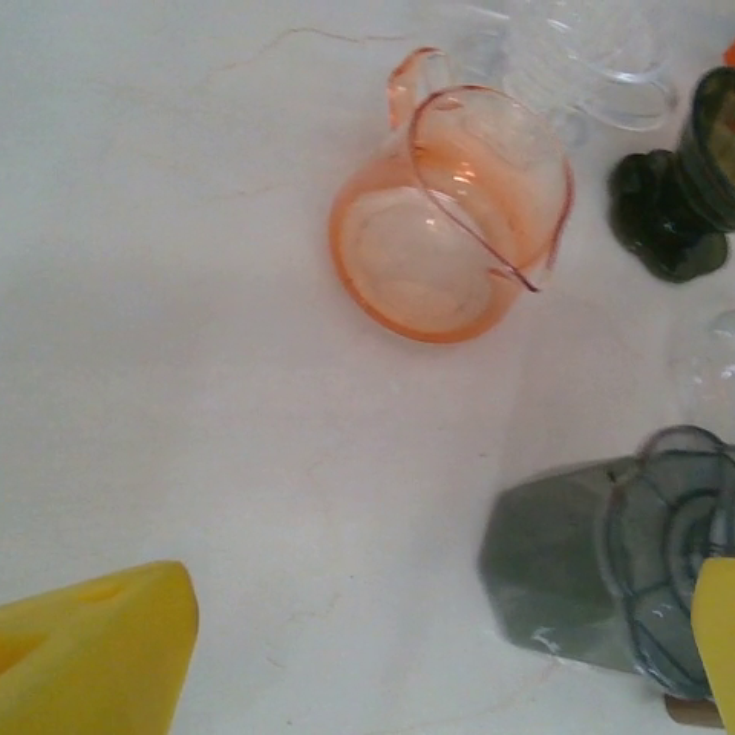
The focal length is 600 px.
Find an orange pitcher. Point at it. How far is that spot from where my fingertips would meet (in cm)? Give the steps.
Where the fingertips would meet: pixel (443, 590), depth ≈ 9.4 cm
Orange pitcher: pixel (444, 228), depth ≈ 33.2 cm
Ahead = object depth − fingertip depth = 33.2 − 9.4 = 23.8 cm
Right of the fingertips ≈ 0.4 cm
Down from the fingertips ≈ -11.1 cm
Straight-line distance = √(ahead² + right² + down²) = √(23.8² + 0.4² + (-11.1)²) = 26.3 cm
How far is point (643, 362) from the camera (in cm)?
36.0
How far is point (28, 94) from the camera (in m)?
0.27
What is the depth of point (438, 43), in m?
0.37
